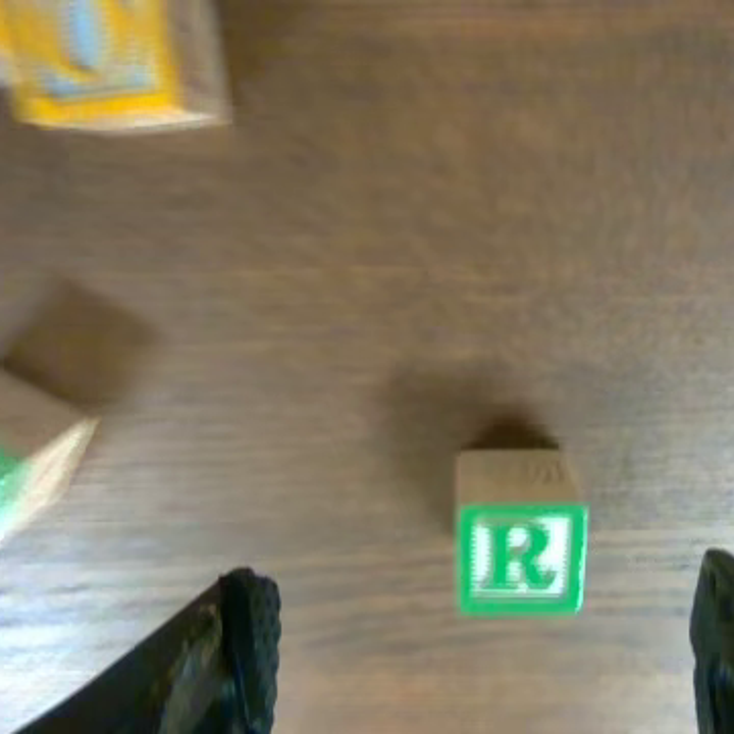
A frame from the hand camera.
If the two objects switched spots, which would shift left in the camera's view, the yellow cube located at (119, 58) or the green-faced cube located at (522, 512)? the green-faced cube
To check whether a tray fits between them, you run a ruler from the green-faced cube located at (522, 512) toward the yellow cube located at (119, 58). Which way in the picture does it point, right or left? left
